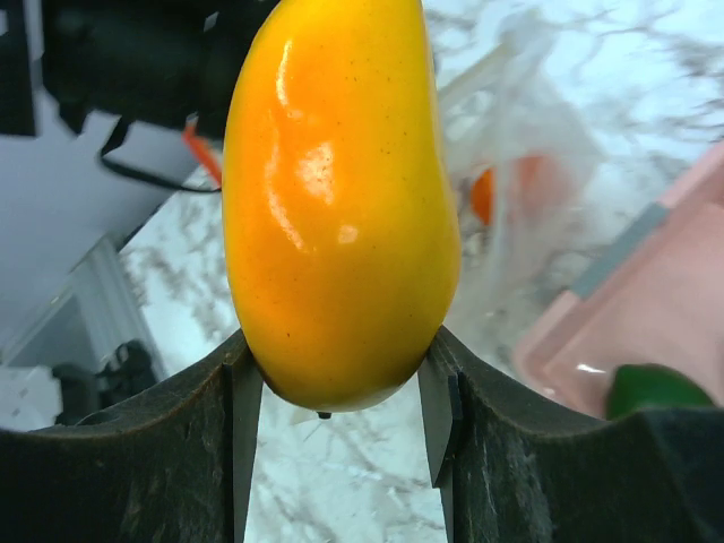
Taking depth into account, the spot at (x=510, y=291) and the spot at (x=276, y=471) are 12 inches apart.
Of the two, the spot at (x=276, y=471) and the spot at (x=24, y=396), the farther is the spot at (x=276, y=471).
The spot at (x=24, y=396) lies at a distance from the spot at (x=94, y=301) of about 11 inches.
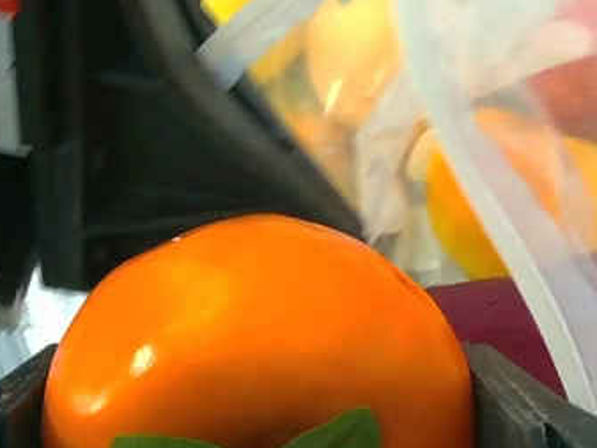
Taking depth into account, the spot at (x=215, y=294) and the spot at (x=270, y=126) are 3 inches apart.
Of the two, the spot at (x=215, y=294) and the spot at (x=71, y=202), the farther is the spot at (x=71, y=202).
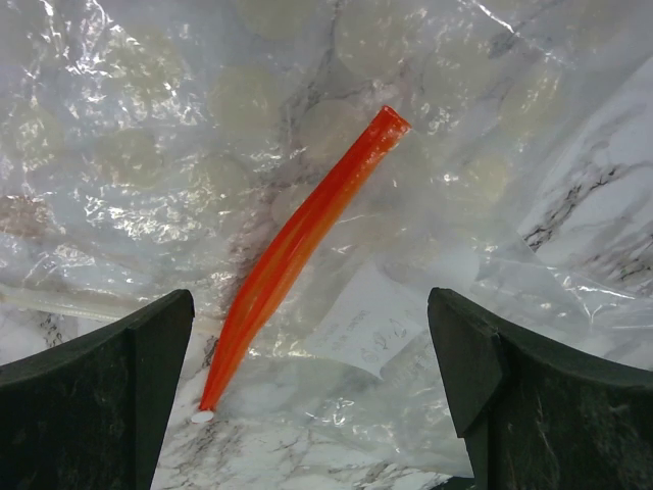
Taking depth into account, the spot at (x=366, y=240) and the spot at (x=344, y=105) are 3 inches apart.
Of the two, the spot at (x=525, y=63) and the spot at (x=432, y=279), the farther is the spot at (x=432, y=279).
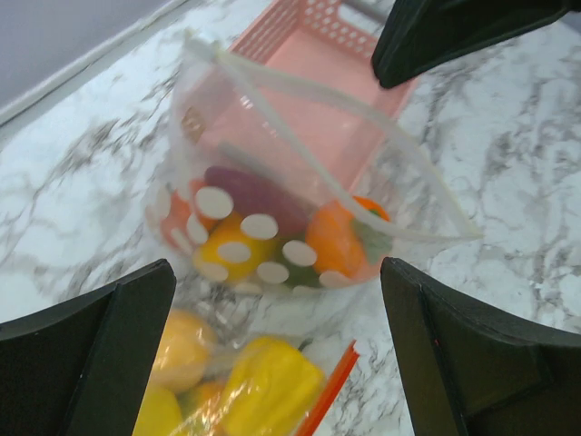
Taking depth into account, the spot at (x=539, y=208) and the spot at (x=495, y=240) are 4 inches apart.
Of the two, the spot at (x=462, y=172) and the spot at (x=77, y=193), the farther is the spot at (x=462, y=172).
